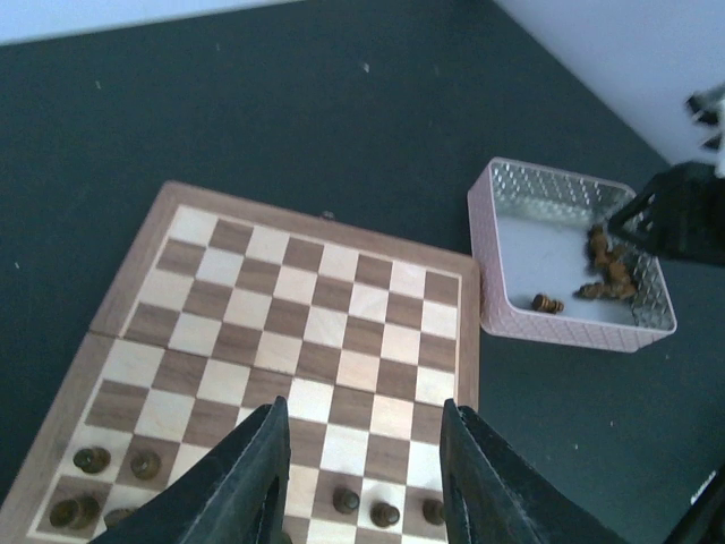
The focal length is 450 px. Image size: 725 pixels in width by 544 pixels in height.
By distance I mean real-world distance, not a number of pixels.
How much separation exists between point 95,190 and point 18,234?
67mm

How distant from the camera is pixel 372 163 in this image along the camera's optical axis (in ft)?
1.548

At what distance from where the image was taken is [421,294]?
0.380m

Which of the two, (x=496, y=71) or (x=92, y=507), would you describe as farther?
(x=496, y=71)

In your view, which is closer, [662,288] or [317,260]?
[317,260]

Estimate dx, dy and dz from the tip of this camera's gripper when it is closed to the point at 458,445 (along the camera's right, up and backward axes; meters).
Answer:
(0.016, 0.003, 0.017)

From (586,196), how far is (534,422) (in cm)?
26.2

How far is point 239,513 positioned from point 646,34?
0.765 m

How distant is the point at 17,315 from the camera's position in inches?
12.68

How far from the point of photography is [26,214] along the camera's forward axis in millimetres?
361

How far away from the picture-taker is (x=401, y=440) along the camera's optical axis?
317 mm

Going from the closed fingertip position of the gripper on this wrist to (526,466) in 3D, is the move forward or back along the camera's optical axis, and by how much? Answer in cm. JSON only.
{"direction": "back", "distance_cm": 3.1}

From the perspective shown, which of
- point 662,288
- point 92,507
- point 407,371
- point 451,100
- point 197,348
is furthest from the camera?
point 451,100

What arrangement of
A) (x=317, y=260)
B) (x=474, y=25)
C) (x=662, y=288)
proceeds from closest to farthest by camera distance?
(x=317, y=260) → (x=662, y=288) → (x=474, y=25)

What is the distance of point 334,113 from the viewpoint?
497mm

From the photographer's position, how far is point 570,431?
0.376 m

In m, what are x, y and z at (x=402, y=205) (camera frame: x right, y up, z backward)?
(0.039, 0.071, -0.454)

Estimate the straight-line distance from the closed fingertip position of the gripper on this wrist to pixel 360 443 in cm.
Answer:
23.0

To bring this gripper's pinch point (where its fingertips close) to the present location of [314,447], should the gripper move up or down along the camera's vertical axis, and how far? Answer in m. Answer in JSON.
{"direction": "down", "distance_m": 0.084}

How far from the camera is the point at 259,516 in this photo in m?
0.078

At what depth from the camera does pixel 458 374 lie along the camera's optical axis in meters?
0.351

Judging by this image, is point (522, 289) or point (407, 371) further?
point (522, 289)

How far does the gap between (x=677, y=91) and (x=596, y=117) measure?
10.9cm

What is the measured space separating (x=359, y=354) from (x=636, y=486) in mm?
259

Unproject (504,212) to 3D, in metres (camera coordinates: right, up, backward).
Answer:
(0.151, 0.067, -0.479)

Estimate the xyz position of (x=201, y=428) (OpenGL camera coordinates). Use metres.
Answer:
(-0.108, -0.102, -0.291)

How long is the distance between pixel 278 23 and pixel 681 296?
575 millimetres
